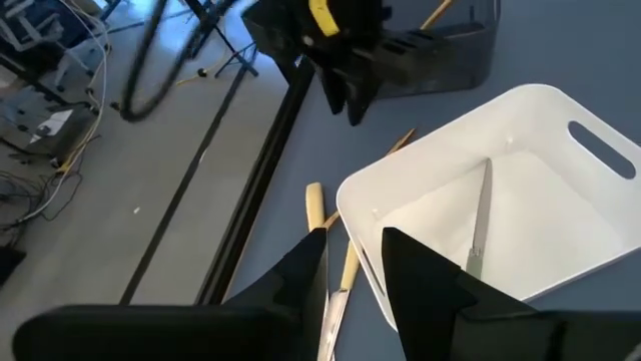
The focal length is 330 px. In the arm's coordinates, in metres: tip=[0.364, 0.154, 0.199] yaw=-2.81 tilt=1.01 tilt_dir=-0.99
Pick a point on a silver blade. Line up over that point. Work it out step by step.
Silver blade: pixel (475, 257)
Spot straight below the gripper: (428, 342)
Error right in the image ≈ 0.052 m
Error up in the image ≈ 0.066 m
Image right, in the arm's axes = (cos(yaw), sin(yaw)) = (cos(-2.81), sin(-2.81)) = (-0.946, -0.326)
Image up, in the arm's axes = (-sin(yaw), cos(yaw)) = (0.326, -0.946)
Move = error right * image right + error up * image up = 0.052 * (-0.946, -0.326) + 0.066 * (0.326, -0.946) = (-0.028, -0.079) m
Target = tip + move = (0.364, 0.154) + (-0.028, -0.079) = (0.336, 0.075) m
Length of the move = sqrt((-0.028)^2 + (-0.079)^2) = 0.084 m
Lined up before the move (within 0.02 m)? 0.084 >= 0.02, so no
